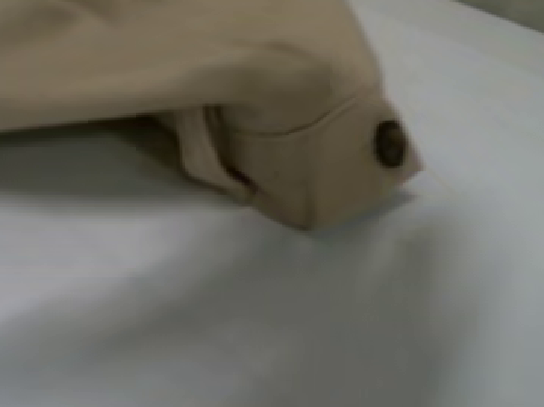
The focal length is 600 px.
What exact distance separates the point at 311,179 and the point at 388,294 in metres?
0.045

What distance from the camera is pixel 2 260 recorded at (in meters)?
0.171

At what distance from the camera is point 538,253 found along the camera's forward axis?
9.30 inches

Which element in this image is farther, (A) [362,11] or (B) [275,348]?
(A) [362,11]

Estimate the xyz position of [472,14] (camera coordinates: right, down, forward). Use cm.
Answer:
(19.4, -18.4, 58.3)

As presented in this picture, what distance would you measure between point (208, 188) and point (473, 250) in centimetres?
10.1

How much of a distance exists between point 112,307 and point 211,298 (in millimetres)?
29

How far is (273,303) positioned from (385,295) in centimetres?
3.8

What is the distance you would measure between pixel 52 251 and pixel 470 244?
15.0cm

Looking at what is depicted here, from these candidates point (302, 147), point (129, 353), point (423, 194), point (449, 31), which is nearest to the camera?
point (129, 353)

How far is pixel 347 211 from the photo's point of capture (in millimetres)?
218

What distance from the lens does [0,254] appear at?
0.172m

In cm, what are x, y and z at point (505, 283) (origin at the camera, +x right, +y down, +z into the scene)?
(8.0, 2.8, 21.4)

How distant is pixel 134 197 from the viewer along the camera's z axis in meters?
0.206

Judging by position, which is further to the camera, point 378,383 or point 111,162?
point 111,162

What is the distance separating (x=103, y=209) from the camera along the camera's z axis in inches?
7.78

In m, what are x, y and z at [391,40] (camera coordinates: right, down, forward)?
(0.086, -0.118, 0.431)

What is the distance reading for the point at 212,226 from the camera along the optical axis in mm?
205

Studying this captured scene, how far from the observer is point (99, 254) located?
0.594 ft

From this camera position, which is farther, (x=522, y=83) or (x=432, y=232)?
(x=522, y=83)

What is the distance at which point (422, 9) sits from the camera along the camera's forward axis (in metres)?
0.544

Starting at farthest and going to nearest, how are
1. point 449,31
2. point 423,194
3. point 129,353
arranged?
point 449,31, point 423,194, point 129,353
